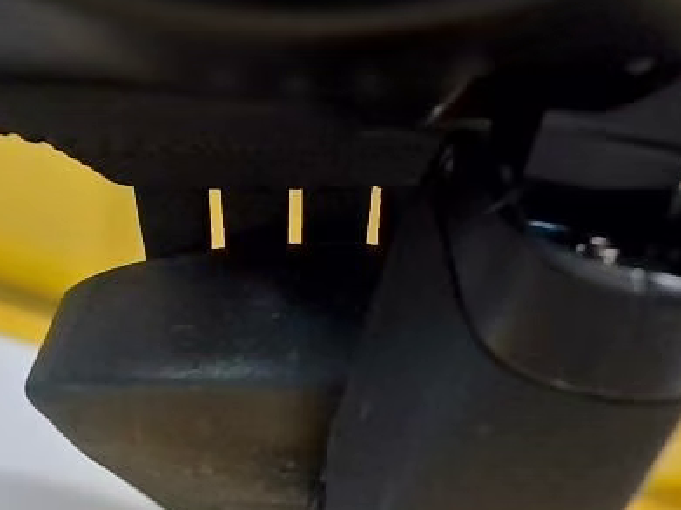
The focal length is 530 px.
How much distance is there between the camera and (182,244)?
10.6 centimetres

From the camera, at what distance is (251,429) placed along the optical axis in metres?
0.084

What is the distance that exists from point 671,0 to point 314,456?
0.075 meters

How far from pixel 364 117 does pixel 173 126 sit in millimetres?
22

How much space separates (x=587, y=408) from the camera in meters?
0.054

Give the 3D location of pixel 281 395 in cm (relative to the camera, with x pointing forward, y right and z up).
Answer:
(8.0, -0.9, -2.2)

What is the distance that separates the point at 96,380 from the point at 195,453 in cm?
2.1

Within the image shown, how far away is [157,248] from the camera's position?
0.106 m

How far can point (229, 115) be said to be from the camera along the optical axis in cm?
6.1

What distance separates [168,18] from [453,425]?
0.173ft

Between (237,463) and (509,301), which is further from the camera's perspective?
(237,463)

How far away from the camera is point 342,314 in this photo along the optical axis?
8.4 centimetres

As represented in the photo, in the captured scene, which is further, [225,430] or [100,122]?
[225,430]

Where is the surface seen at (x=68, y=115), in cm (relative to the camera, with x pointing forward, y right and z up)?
(6.1, -3.2, 1.6)

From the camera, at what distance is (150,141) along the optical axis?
0.207 feet

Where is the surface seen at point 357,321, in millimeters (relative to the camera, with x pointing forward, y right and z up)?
(84, 3, -11)

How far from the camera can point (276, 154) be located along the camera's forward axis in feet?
0.219

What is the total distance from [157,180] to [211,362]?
3.0 centimetres

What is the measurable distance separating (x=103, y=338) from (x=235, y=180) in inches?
1.54

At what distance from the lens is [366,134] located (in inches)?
2.46
